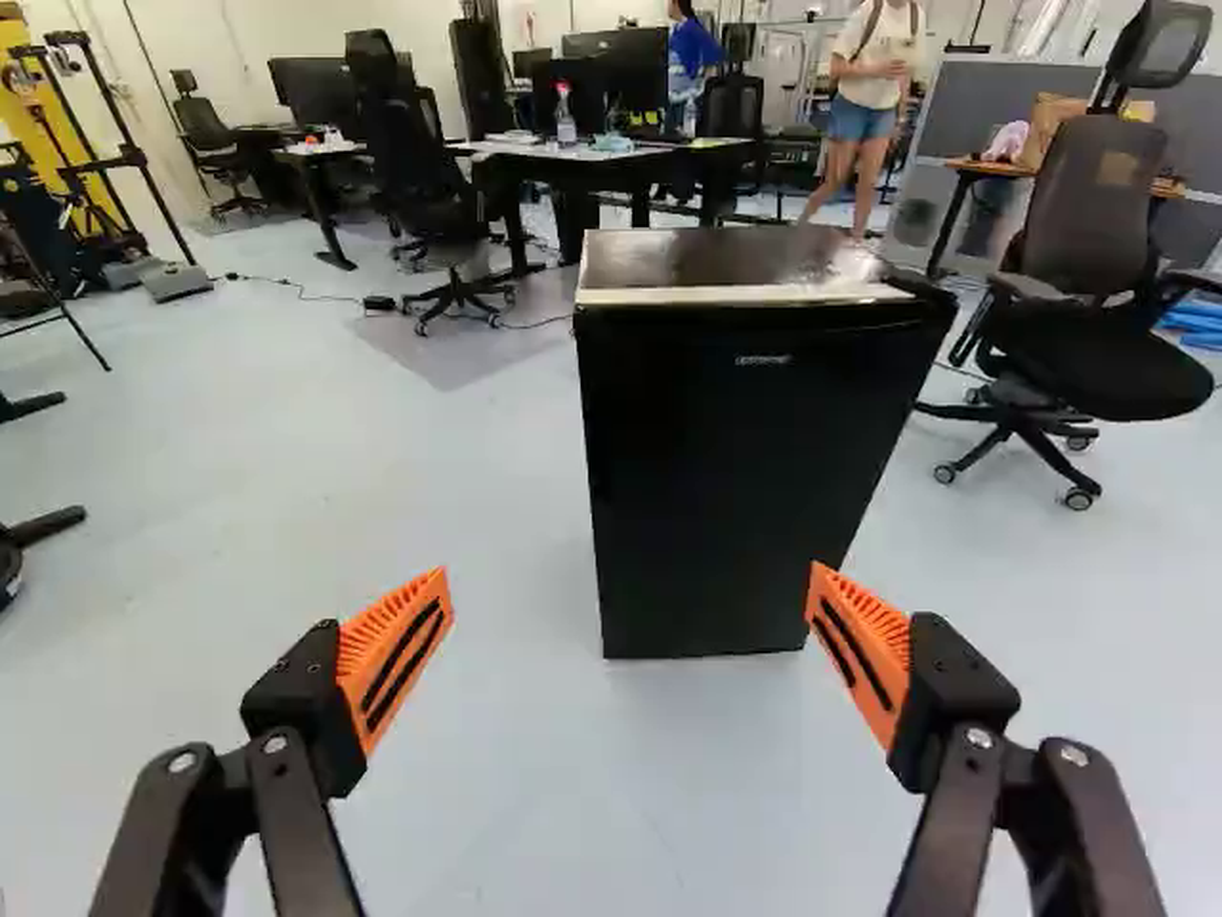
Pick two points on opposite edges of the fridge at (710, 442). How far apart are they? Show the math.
Real size ≈ 45.7 cm
Edges: (584, 445), (898, 438)
Size in pixels = √((898 - 584)² + (445 - 438)²) = 314 px
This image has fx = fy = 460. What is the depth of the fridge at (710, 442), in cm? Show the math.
Depth = focal length × real size / size in pixels = 460 × 45.7 / 314 = 66.9 cm
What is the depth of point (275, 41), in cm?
429.6
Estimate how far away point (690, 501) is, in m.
0.722
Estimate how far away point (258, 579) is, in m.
1.167
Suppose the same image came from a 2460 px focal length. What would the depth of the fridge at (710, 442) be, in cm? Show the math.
Depth = focal length × real size / size in pixels = 2460 × 45.7 / 314 = 358.0 cm
